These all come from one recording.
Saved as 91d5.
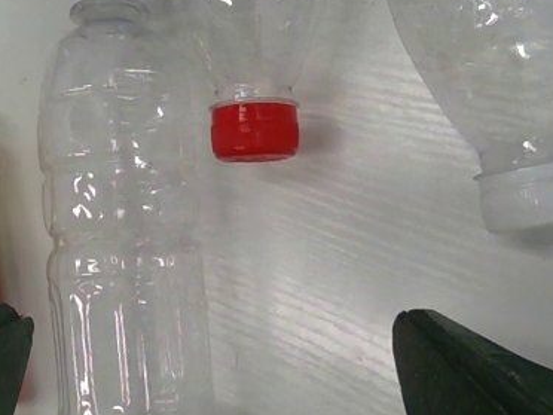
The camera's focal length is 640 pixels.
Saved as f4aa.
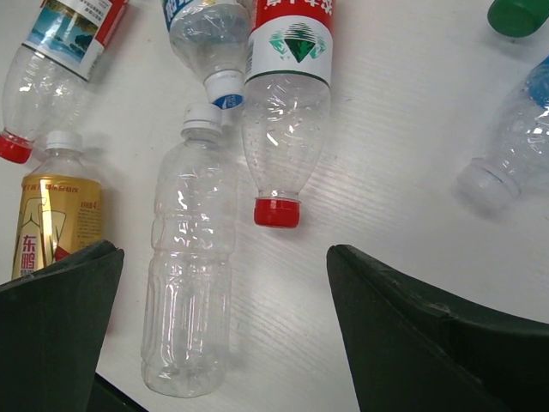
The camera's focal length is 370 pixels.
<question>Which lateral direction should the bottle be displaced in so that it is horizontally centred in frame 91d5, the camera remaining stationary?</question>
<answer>right</answer>
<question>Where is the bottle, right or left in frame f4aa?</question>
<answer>left</answer>
